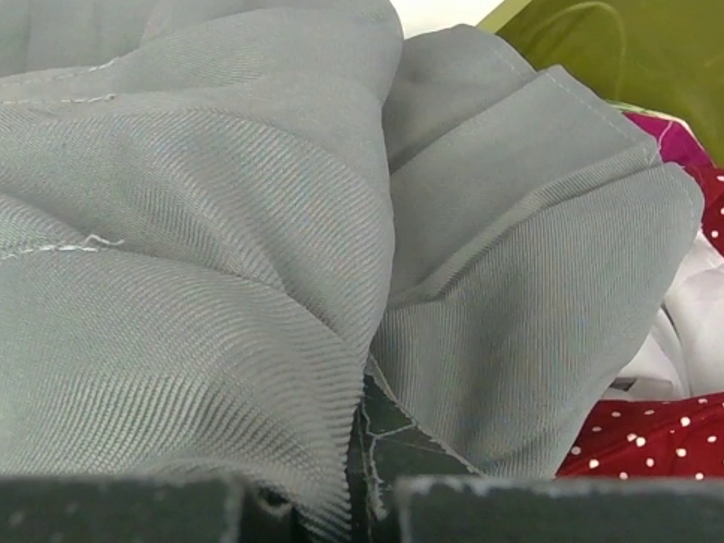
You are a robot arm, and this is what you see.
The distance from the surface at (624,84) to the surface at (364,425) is 375 mm.
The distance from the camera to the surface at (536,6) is 312 mm.
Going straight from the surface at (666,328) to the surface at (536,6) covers 161 mm.
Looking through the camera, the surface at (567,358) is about 162 mm away.
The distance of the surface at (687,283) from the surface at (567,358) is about 160 mm.
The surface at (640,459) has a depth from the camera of 223 mm.
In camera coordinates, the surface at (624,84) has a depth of 404 mm.
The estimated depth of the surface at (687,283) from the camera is 291 mm.
